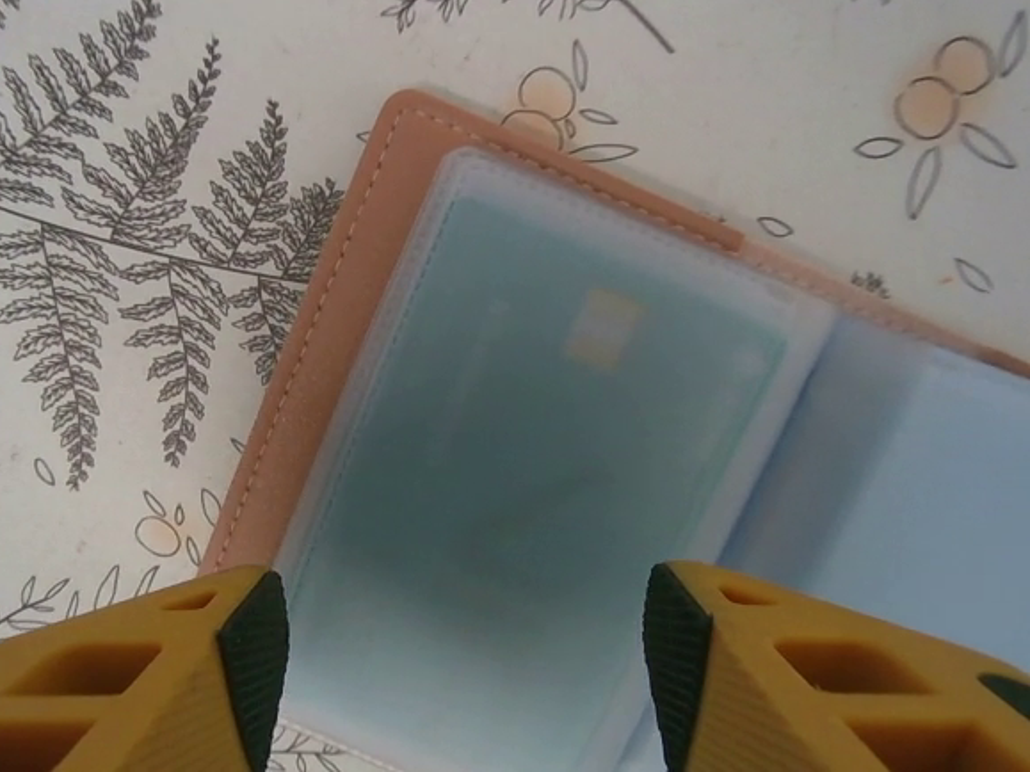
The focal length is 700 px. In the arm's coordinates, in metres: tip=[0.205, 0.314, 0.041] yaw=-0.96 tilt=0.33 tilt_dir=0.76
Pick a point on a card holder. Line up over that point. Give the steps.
Card holder: pixel (346, 303)
Spot straight below the gripper: (472, 546)
Gap right in the picture ≈ -0.019 m
Gap up in the picture ≈ 0.039 m
Picture right, in the arm's axes = (cos(yaw), sin(yaw)) = (cos(-0.96), sin(-0.96)) = (0.574, -0.819)
Picture up, in the arm's axes = (-sin(yaw), cos(yaw)) = (0.819, 0.574)
Move = gap right · picture right + gap up · picture up = -0.019 · (0.574, -0.819) + 0.039 · (0.819, 0.574) = (0.021, 0.038) m
Goal = tip + move = (0.205, 0.314) + (0.021, 0.038) = (0.226, 0.352) m
Length of the move = √(0.021² + 0.038²) = 0.043 m
Lined up already (within 0.02 m)? 0.043 ≥ 0.02, so no
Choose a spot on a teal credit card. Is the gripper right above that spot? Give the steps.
Teal credit card: pixel (568, 452)
Spot straight below the gripper: (472, 546)
Gap right in the picture ≈ 0.015 m
Gap up in the picture ≈ 0.016 m
Picture right, in the arm's axes = (cos(yaw), sin(yaw)) = (cos(-0.96), sin(-0.96)) = (0.574, -0.819)
Picture up, in the arm's axes = (-sin(yaw), cos(yaw)) = (0.819, 0.574)
Move = gap right · picture right + gap up · picture up = 0.015 · (0.574, -0.819) + 0.016 · (0.819, 0.574) = (0.022, -0.003) m
Goal = tip + move = (0.205, 0.314) + (0.022, -0.003) = (0.227, 0.311) m
Length of the move = √(0.022² + (-0.003)²) = 0.022 m
Lined up (within 0.02 m)? 0.022 ≥ 0.02, so no
